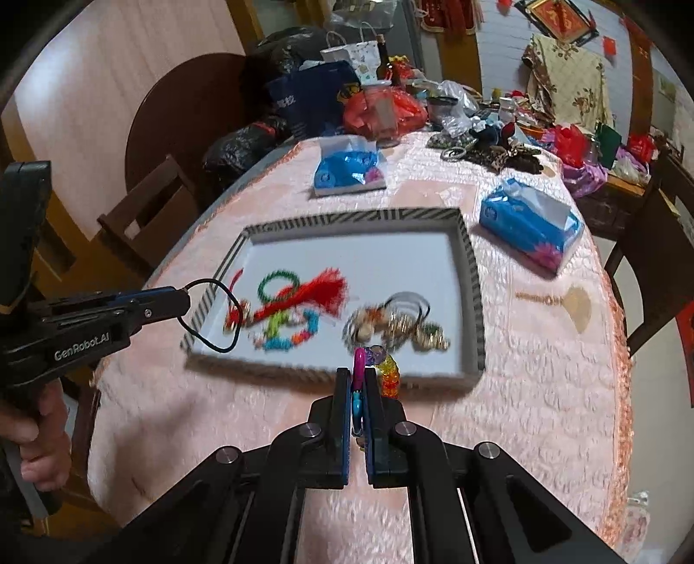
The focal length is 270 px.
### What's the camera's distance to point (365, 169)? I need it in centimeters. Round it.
Close to 45 cm.

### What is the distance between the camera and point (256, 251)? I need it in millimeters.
It's about 414 mm away.

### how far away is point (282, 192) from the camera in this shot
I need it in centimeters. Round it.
The camera is 55 cm from point (282, 192).

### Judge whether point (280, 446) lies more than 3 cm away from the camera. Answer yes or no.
Yes.

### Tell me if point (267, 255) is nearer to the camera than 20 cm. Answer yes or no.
No.

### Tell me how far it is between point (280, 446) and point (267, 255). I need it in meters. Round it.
I'd say 0.36 m.

